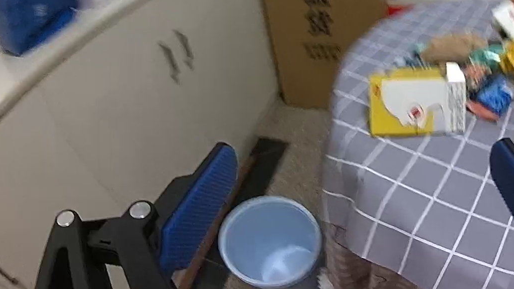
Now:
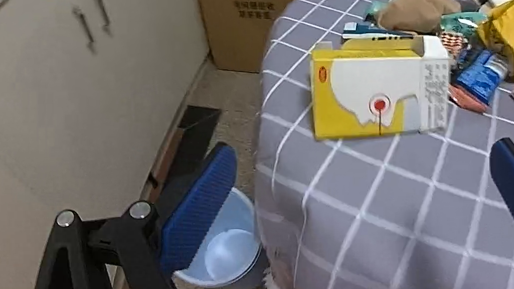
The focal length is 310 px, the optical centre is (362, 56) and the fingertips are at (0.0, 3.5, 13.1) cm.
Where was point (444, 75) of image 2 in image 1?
[462, 93]
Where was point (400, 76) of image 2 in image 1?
[430, 93]
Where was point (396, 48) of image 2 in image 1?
[428, 73]
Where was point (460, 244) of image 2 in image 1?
[466, 207]
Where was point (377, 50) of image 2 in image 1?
[415, 75]
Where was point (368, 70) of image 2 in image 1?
[407, 88]
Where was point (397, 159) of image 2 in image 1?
[427, 151]
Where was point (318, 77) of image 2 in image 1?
[373, 92]
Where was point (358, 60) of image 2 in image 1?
[401, 81]
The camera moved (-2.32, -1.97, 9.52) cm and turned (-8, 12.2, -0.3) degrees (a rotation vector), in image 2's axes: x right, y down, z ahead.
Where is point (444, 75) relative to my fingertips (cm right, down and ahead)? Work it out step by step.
Same point in image 1: (462, 93)
Lens distortion: too large to triangulate
Depth ≈ 20.9 cm
Right of the camera ≈ 5.7 cm
Down from the camera ≈ 1.3 cm
From the fingertips = (right, down, depth) - fingertips = (5.7, 1.3, 20.9) - (0.0, 3.5, 13.1) = (5.7, -2.2, 7.8) cm
Between the fingers? no
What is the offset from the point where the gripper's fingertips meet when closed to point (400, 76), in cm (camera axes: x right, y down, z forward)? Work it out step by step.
Same point in image 1: (430, 93)
Lens distortion: small
Corrected for the turn = (430, 93) rotated by (8, -12.2, 0.3) degrees = (363, 49)
Parallax in x = 363 - 400 = -37 px
Pixels from centre = 363 - 362 = 1 px
Depth = (focal length · move right - pixels from centre · move ahead) / parallax = (310 · (-2.32) - 1 · 9.52) / (-37) = (-719.2 - 9.52) / (-37) = -728.72 / (-37) = 19.7 cm
Right of the camera = (x - centre x) · depth / focal length = (400 - 362) · 19.7 / 310 = 2.4 cm
Down from the camera = (y - centre y) · depth / focal length = (76 - 56) · 19.7 / 310 = 1.3 cm
From the fingertips = (right, down, depth) - fingertips = (2.4, 1.3, 19.7) - (0.0, 3.5, 13.1) = (2.4, -2.2, 6.6) cm
Between the fingers? no
